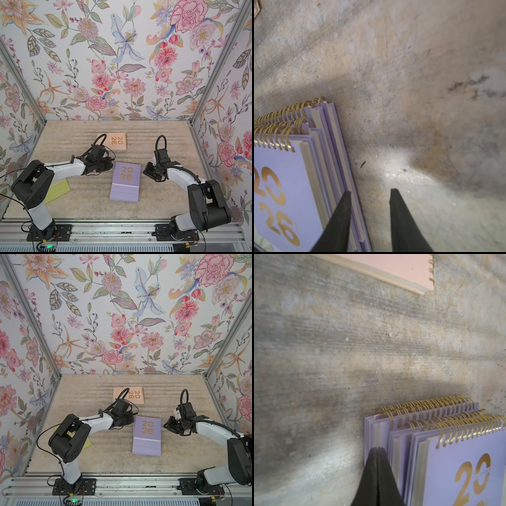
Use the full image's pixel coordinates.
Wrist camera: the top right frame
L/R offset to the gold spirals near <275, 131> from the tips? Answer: left 7.8 centimeters
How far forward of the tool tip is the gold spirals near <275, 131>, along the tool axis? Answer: approximately 4.0 centimeters
